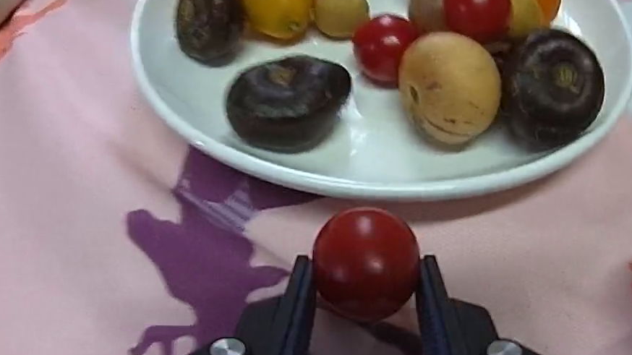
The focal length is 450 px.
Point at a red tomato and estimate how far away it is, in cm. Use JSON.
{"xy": [365, 262], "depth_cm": 11.4}
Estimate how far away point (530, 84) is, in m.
0.149
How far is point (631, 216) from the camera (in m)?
0.165
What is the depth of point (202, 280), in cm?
13.7
